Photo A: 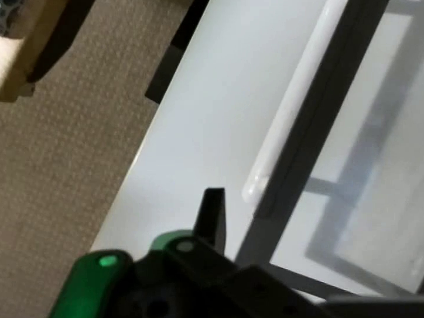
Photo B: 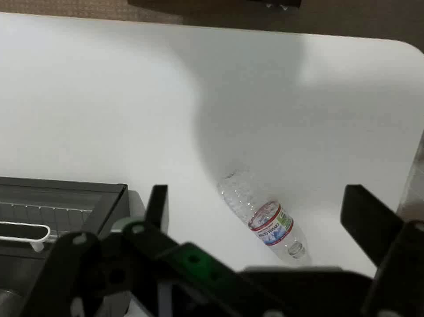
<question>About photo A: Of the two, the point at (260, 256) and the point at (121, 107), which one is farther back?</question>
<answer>the point at (121, 107)</answer>
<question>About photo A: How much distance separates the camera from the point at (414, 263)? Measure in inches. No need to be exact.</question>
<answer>roughly 14 inches</answer>
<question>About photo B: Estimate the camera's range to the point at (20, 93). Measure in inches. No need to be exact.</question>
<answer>roughly 21 inches</answer>
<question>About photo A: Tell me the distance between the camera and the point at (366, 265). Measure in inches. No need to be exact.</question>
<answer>roughly 14 inches</answer>
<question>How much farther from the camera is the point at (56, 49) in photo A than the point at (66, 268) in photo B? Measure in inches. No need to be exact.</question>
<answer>14 inches</answer>
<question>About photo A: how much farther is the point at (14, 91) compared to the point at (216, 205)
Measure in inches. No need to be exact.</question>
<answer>roughly 11 inches</answer>
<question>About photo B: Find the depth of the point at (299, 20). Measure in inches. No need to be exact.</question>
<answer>roughly 47 inches</answer>
